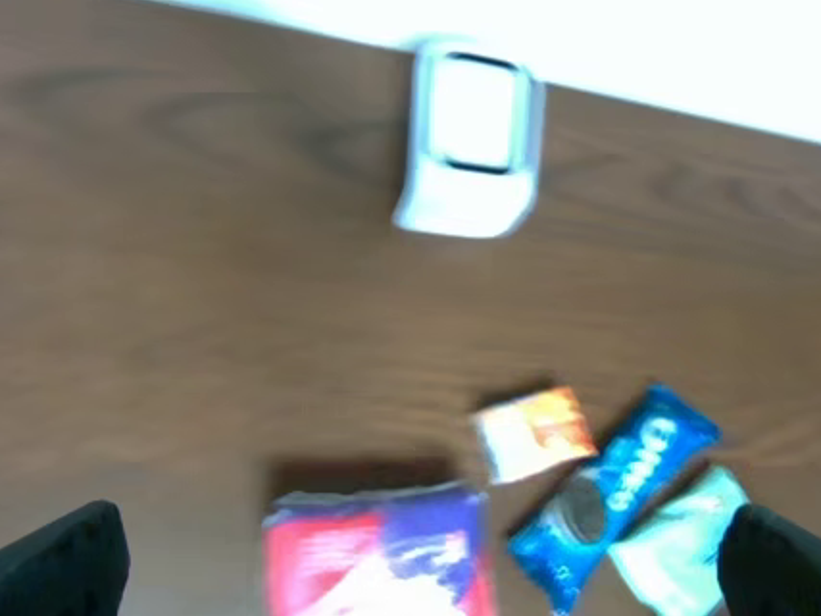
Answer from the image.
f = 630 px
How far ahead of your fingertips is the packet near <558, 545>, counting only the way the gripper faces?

Close to 24.7 cm.

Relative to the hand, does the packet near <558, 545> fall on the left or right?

Should be right.

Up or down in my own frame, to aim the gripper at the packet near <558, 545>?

Go down.

